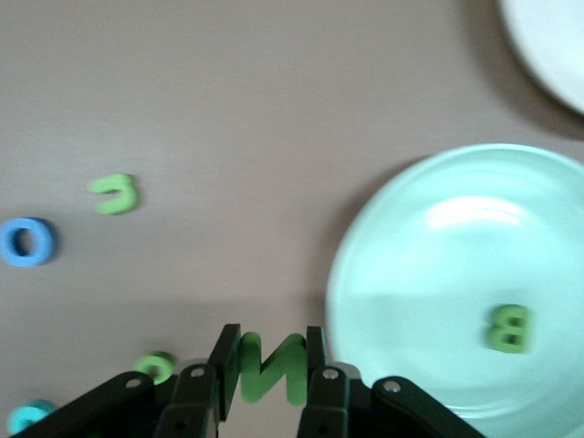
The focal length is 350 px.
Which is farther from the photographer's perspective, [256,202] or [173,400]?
[256,202]

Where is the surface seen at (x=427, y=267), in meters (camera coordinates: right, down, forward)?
(0.086, 0.029, 0.229)

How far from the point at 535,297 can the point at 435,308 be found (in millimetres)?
67

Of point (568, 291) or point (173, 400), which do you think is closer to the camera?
point (173, 400)

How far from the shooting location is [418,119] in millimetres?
229

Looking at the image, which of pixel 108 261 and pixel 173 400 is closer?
pixel 173 400

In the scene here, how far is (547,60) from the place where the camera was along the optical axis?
0.709 feet

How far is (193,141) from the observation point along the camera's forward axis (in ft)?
0.75

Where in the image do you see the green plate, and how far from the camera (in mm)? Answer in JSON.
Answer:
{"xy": [383, 273], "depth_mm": 227}

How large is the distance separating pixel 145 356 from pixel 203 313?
0.161 feet

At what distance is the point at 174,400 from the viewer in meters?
0.10

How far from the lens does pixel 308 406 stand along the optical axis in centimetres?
9.3

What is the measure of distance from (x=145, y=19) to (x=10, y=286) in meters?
0.20

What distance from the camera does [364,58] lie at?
0.741ft

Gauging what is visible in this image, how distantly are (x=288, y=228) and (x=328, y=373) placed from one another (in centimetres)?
12.5

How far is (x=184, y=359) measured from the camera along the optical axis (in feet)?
0.78

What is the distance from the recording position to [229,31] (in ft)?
0.73

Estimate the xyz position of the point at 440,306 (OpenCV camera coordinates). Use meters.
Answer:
(0.095, 0.055, 0.231)
